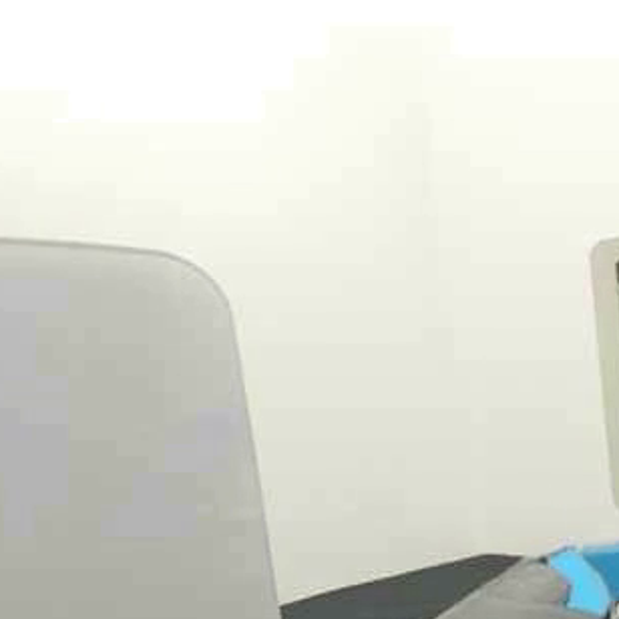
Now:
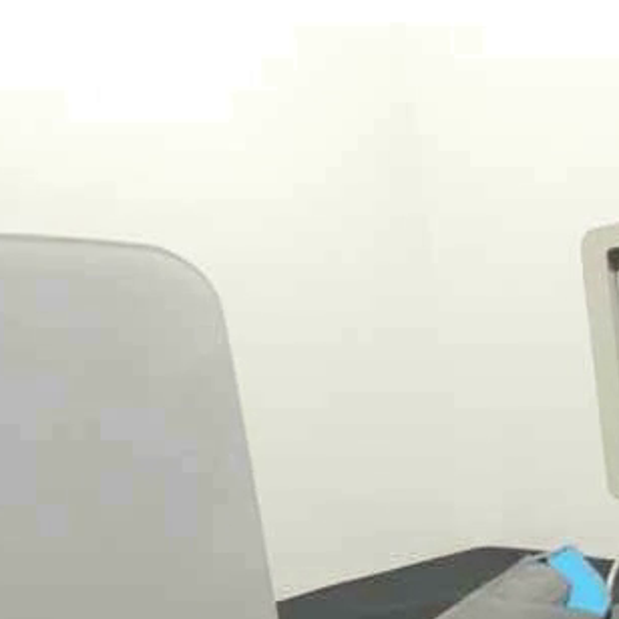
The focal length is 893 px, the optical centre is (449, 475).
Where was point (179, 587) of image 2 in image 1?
[184, 590]
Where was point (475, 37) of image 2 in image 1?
[488, 46]
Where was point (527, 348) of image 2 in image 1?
[535, 357]
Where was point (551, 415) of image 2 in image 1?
[557, 424]
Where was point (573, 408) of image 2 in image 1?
[580, 418]
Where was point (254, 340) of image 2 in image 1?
[262, 344]
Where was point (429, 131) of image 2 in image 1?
[440, 139]
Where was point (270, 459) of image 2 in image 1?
[276, 462]
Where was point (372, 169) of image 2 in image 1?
[384, 176]
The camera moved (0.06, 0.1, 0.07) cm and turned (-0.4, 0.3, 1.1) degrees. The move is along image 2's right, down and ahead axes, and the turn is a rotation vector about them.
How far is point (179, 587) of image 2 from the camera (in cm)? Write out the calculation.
Same point in image 1: (184, 590)
Lens distortion: small
Without the rotation = (184, 590) rotated by (0.4, -0.3, -1.1) degrees = (181, 589)
Disparity in x = 181 - 179 = 2 px, too small to triangulate
Depth by eye ~ 42.7 cm
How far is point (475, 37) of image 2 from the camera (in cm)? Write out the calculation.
Same point in image 1: (488, 46)
Lens distortion: too large to triangulate
Depth by eye ~ 115.0 cm
